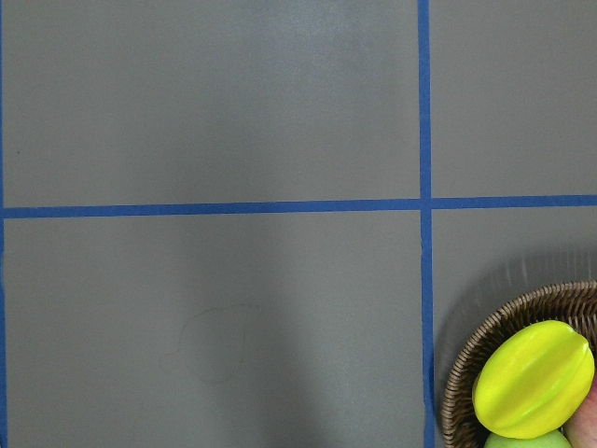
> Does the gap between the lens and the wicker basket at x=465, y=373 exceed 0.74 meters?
No.
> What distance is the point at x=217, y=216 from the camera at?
The z-distance from the camera to the point at x=217, y=216 is 0.400 meters.
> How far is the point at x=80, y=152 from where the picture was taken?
From the lens, the point at x=80, y=152 is about 0.404 meters away.
